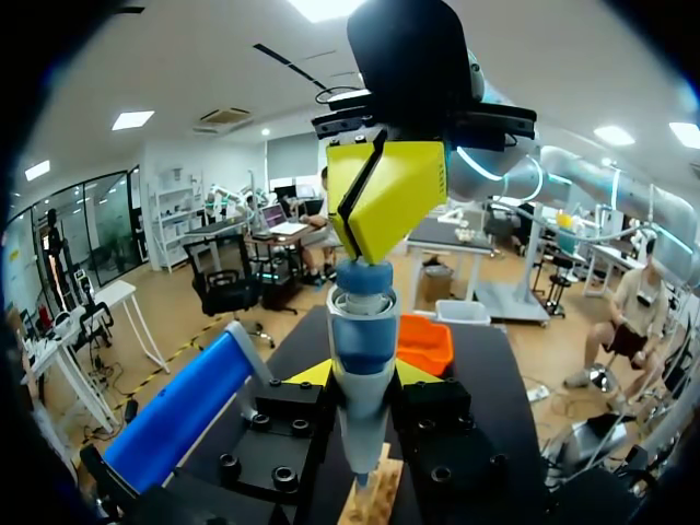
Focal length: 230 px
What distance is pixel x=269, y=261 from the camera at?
220 cm
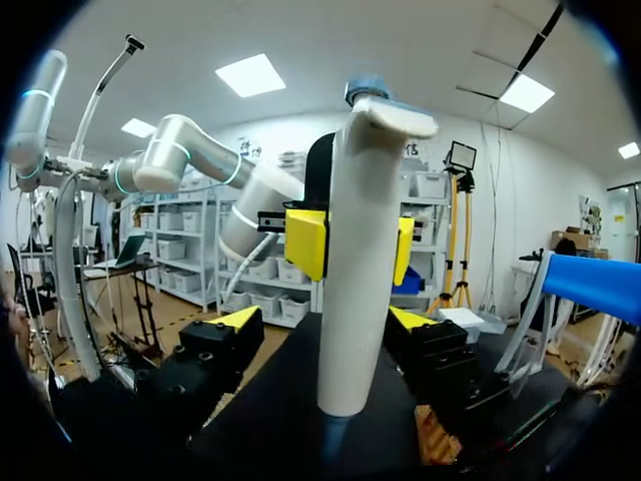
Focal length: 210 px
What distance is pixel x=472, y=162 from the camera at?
143 cm
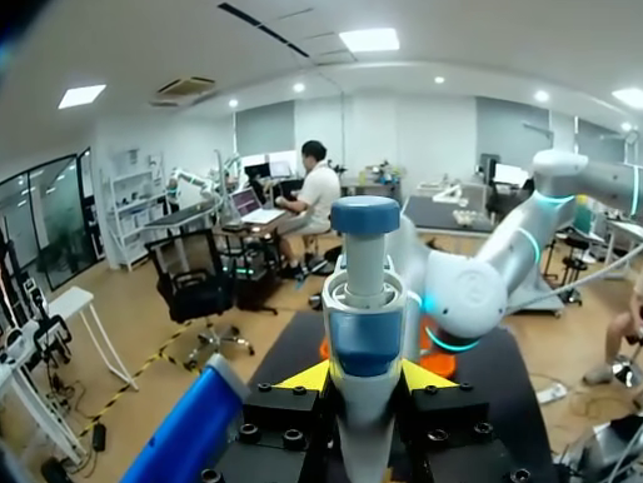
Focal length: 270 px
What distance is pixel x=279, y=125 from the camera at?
553 cm
